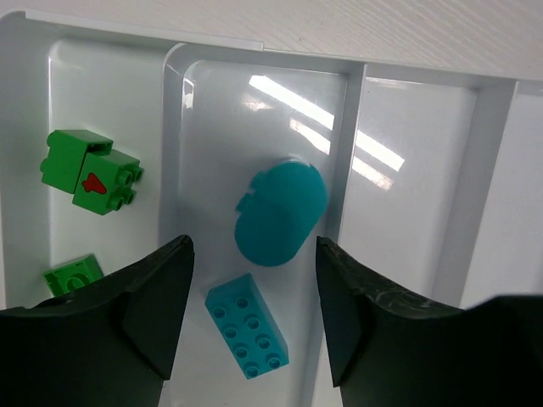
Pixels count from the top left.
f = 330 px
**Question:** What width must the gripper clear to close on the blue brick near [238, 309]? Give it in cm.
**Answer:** 3.3cm.

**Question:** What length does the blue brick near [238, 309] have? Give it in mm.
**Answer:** 65mm.

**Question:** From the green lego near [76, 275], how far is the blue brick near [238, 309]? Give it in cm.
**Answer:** 11.2cm.

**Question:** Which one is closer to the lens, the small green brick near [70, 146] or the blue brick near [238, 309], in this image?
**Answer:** The small green brick.

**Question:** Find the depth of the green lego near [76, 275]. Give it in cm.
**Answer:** 22.1cm.

